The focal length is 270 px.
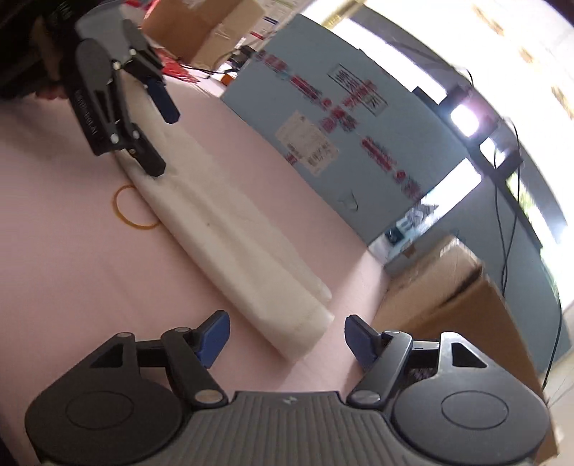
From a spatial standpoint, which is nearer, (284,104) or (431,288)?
(431,288)

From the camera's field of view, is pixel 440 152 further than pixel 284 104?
No

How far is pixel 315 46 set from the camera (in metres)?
0.433

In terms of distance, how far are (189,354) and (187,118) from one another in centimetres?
37.2

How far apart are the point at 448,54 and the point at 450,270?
3.101m

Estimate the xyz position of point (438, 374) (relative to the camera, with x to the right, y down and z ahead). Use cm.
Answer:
(4.2, 3.3, 6.1)

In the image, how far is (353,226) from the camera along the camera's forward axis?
1.672 feet

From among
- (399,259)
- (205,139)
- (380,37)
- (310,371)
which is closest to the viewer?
(310,371)

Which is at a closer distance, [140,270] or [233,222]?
[140,270]

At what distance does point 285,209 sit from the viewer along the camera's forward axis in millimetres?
364

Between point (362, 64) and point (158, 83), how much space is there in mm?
399

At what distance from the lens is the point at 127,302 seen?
12.6cm

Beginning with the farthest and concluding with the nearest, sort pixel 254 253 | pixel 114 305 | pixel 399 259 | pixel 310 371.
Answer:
1. pixel 399 259
2. pixel 254 253
3. pixel 310 371
4. pixel 114 305

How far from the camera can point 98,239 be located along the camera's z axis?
0.440 ft

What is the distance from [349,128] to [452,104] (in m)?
0.219

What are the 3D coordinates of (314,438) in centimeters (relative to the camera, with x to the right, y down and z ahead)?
(0.5, 3.5, 4.2)

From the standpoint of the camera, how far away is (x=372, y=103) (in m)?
0.432

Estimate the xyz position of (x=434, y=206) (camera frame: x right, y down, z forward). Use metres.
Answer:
(0.307, -0.102, 0.495)

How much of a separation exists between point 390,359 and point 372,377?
13mm

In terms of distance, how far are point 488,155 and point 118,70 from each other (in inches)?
22.90

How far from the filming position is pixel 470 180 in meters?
0.421

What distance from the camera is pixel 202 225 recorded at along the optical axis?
0.201 meters

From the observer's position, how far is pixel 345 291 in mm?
325
